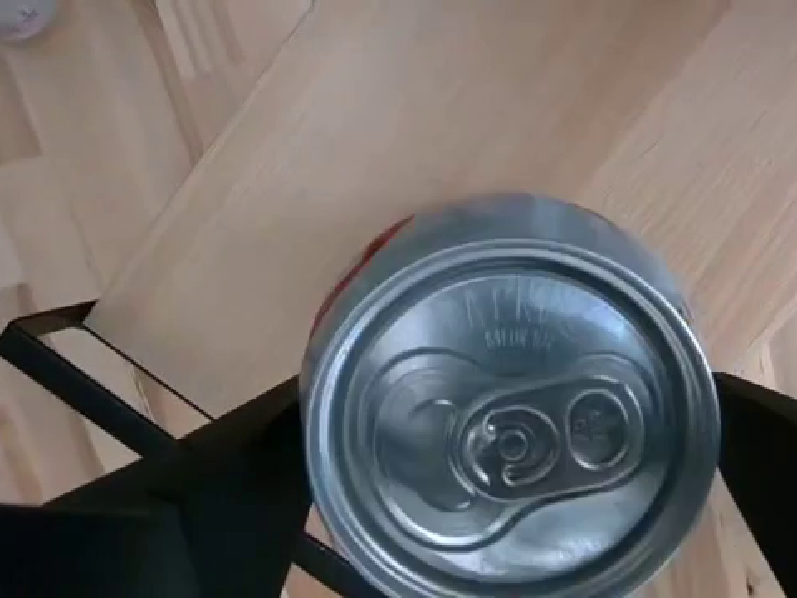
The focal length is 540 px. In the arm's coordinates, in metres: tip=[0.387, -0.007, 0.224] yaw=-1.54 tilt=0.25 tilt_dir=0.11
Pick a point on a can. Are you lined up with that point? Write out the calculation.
Can: pixel (510, 407)
Where the gripper would land: (530, 389)
Error right in the image ≈ -0.006 m
Error up in the image ≈ 0.005 m, ignoring height (the point only appears below the landing spot because of the viewpoint)
Image right, in the arm's axes = (cos(yaw), sin(yaw)) = (cos(-1.54), sin(-1.54)) = (0.031, -1.000)
Image up, in the arm's axes = (-sin(yaw), cos(yaw)) = (1.000, 0.031)
Move = error right × image right + error up × image up = -0.006 × (0.031, -1.000) + 0.005 × (1.000, 0.031) = (0.005, 0.006) m
Target = tip + move = (0.387, -0.007) + (0.005, 0.006) = (0.392, -0.001) m
Length of the move = √(0.005² + 0.006²) = 0.008 m
Lined up (within 0.02 m)? 0.008 < 0.02, so yes
